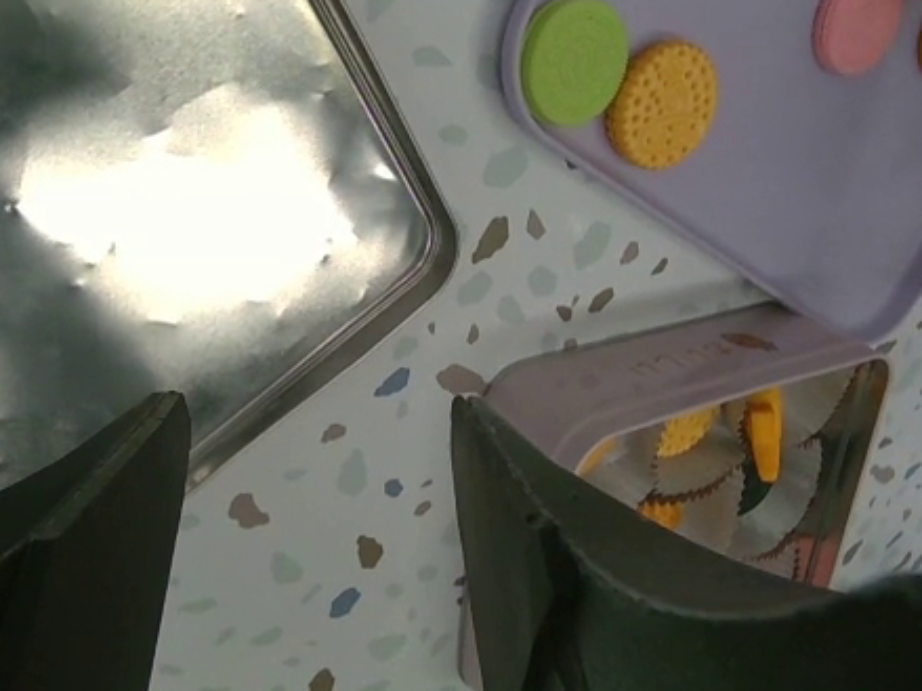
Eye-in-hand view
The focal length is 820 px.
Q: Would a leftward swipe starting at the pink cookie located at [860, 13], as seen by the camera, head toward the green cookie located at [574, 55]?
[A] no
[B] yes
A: B
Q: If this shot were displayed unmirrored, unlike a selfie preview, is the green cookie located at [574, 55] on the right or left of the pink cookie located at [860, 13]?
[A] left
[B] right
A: A
